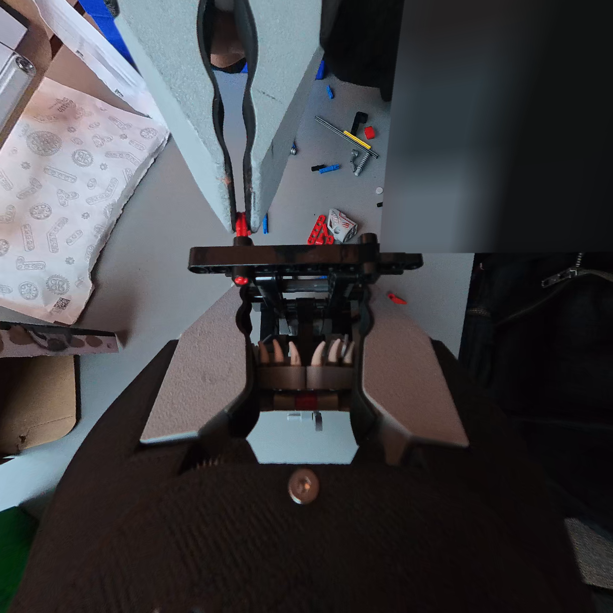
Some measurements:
the point at [573, 390] or the point at [183, 406] nearer to camera
Answer: The point at [183, 406]
the point at [136, 13] or the point at [349, 422] nearer to camera
Answer: The point at [136, 13]
dist the point at [349, 422] to the point at [291, 87]?
Answer: 25 centimeters
Guess how far the point at [259, 97] is from the lens.
Answer: 8 centimeters
If I'm looking through this camera, how far away is the point at [291, 87]?
Answer: 8 centimeters
Guess how far the point at [209, 453] is from the lens.
Answer: 7 centimeters
In the actual world, the point at [573, 390] is how far from the point at [136, 13]?
Answer: 33 centimeters
